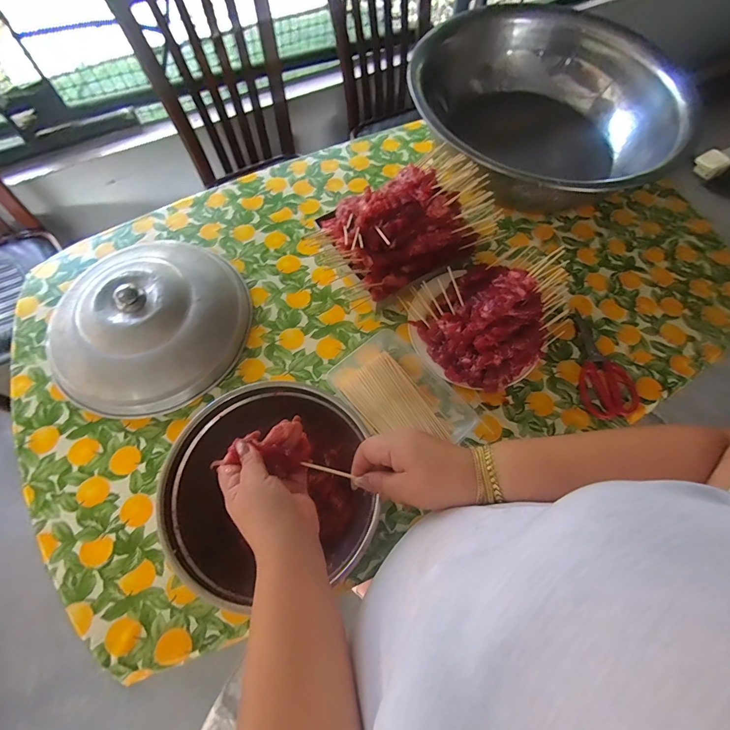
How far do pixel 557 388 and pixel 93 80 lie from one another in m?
1.587

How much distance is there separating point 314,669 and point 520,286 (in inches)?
22.99

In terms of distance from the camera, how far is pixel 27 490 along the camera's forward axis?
60.0 centimetres

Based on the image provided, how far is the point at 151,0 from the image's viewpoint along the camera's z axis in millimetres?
935

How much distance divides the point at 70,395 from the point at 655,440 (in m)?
0.826

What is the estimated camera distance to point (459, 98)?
0.969m

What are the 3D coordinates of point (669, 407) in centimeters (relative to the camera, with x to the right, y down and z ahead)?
(123.7, 17.1, 154.0)

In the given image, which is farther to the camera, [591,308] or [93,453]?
[591,308]

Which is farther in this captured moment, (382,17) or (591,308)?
(382,17)

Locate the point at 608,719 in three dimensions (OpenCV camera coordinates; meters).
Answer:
(0.093, 0.135, 0.144)

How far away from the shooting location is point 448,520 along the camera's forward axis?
13.62 inches

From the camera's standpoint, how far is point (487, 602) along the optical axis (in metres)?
0.205

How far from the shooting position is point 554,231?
0.850m

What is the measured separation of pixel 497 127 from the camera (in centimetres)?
98.9

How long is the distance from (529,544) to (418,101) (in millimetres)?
857

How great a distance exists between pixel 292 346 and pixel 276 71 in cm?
98.3

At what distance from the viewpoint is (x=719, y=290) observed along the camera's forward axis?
812 mm

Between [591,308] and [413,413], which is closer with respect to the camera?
[413,413]

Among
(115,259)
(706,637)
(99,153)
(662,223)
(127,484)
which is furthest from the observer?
(99,153)

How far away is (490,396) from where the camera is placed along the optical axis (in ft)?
2.243

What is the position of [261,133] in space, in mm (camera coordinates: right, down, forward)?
(-347, -778, 1274)

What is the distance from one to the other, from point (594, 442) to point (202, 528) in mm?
477

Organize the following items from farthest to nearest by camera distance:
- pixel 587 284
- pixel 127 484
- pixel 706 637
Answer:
pixel 587 284
pixel 127 484
pixel 706 637
